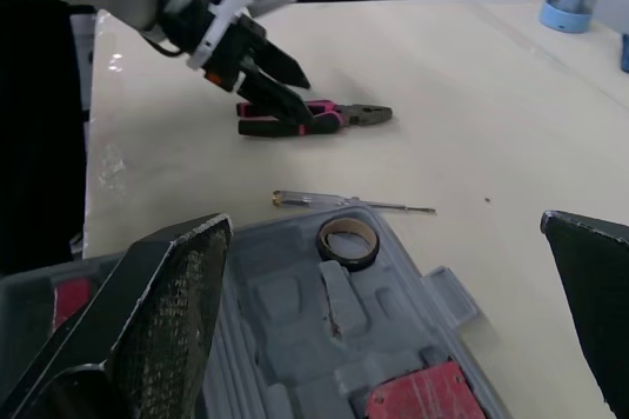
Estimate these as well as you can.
the tape roll grasp width	0.043 meters
farthest of the tool case at <292, 376> and the tape roll	the tape roll
measured depth of the pliers	0.435 meters
